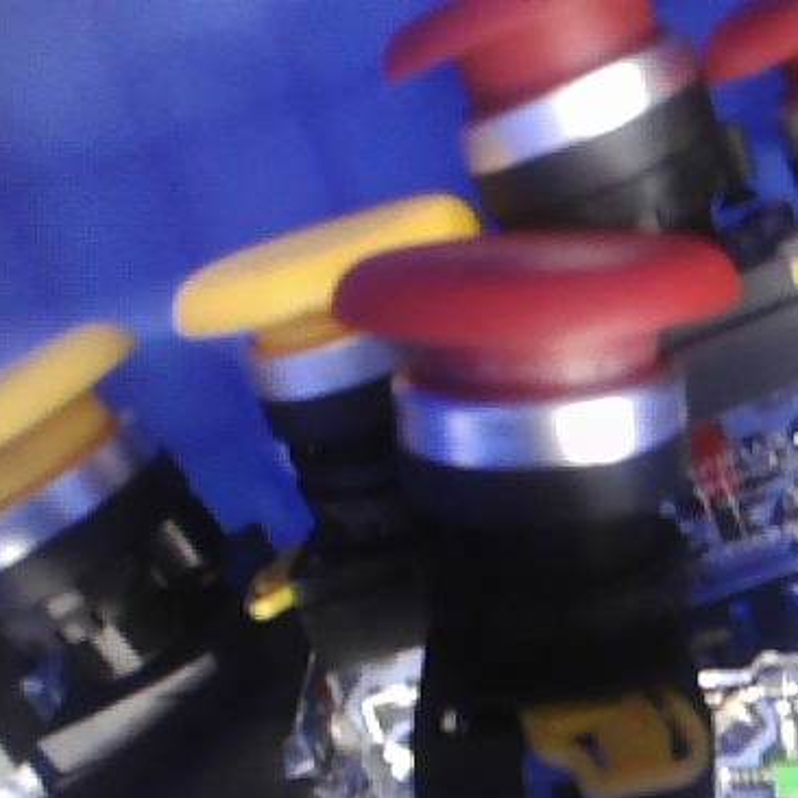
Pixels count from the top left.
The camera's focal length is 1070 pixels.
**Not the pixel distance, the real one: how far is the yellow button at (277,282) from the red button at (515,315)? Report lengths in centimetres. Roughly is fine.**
4 centimetres

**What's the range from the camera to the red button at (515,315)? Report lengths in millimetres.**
87 millimetres

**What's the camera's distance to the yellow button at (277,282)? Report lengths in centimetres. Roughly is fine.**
11 centimetres

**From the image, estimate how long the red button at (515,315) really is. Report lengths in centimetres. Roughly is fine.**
3 centimetres

